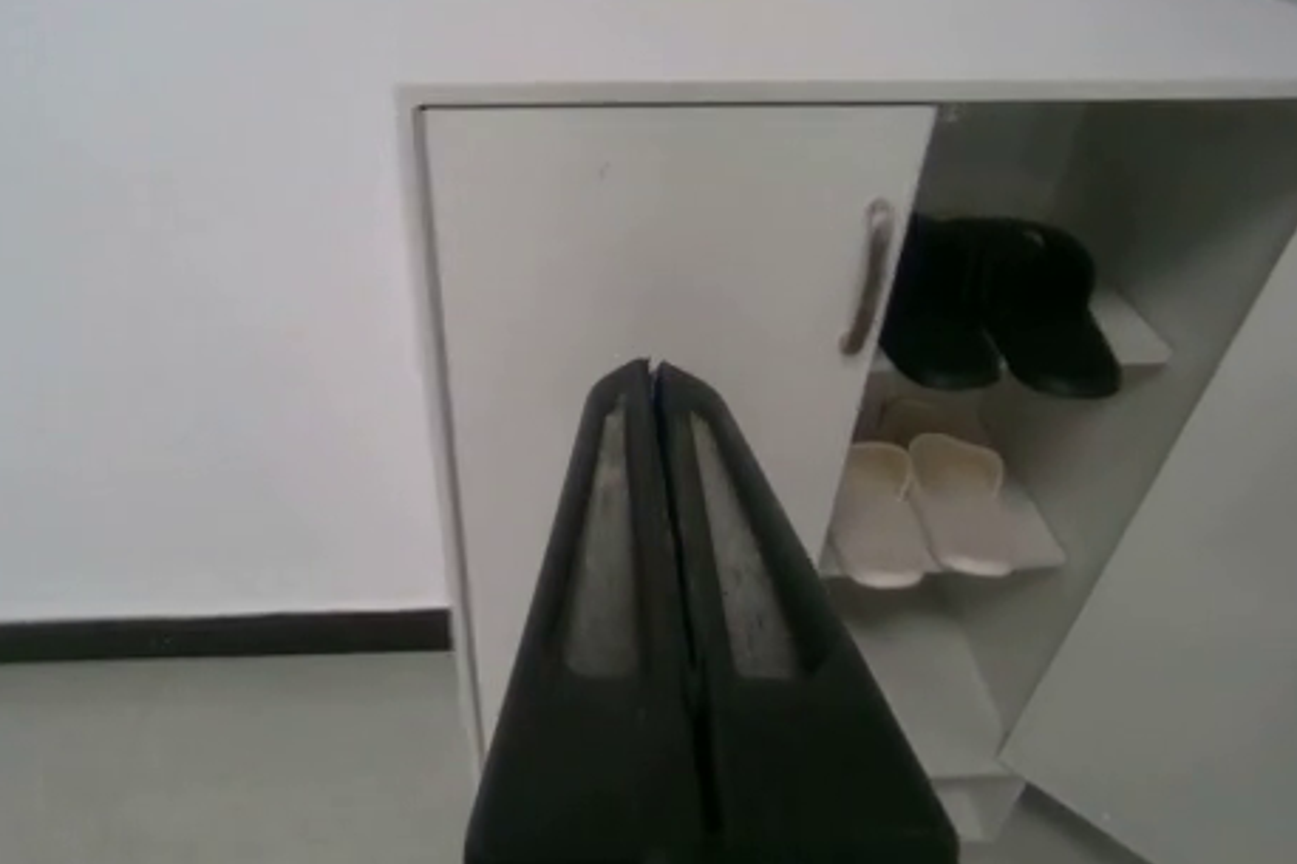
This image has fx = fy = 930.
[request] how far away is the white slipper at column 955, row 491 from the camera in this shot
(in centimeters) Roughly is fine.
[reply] About 86 cm.
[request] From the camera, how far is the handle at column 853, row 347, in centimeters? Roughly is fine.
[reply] About 55 cm.
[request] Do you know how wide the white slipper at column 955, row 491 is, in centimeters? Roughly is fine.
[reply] About 8 cm.
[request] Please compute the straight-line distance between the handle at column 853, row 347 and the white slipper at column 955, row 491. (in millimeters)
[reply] About 378 mm.
